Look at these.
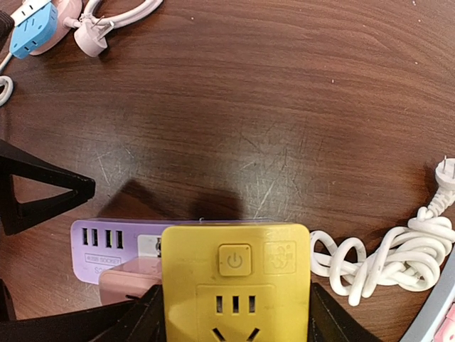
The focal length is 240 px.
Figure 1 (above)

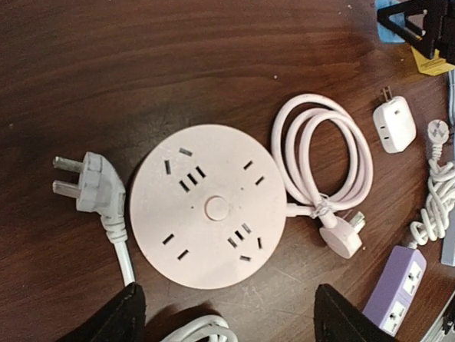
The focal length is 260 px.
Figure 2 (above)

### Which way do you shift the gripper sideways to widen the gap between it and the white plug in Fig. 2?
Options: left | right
left

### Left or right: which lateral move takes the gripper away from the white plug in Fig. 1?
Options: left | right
right

